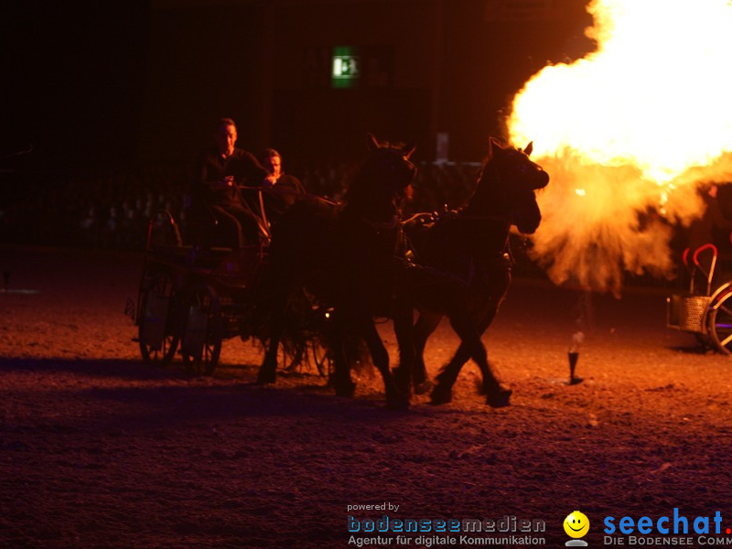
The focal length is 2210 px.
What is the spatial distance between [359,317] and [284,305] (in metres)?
2.05

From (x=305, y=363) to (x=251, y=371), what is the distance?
124 centimetres

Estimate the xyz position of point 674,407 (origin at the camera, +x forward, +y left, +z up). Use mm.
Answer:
(17502, -2449, -1056)

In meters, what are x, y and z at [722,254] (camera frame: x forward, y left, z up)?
(25.66, -4.14, 0.23)

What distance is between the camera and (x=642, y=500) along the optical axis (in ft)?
37.4

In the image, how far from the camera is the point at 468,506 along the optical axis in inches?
436

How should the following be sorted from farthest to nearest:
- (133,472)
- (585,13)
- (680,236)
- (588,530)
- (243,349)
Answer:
1. (585,13)
2. (680,236)
3. (243,349)
4. (133,472)
5. (588,530)

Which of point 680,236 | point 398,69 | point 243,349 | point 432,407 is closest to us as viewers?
point 432,407

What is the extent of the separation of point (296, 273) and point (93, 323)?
29.3 feet

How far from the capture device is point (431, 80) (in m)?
62.0

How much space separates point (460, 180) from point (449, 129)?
13.8 metres

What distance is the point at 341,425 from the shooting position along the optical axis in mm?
15234

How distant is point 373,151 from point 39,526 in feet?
23.6

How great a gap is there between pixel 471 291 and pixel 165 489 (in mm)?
6002

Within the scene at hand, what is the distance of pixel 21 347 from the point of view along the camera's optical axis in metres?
22.5

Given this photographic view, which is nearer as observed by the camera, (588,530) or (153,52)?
(588,530)

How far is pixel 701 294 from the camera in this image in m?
25.4

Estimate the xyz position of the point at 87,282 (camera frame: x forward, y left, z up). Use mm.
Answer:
(39027, 4928, -138)

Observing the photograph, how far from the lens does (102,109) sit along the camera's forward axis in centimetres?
7337

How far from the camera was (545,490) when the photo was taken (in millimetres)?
11751

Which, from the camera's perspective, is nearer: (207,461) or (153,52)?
(207,461)

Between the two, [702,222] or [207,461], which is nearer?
[207,461]

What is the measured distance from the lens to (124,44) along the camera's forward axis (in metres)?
72.4
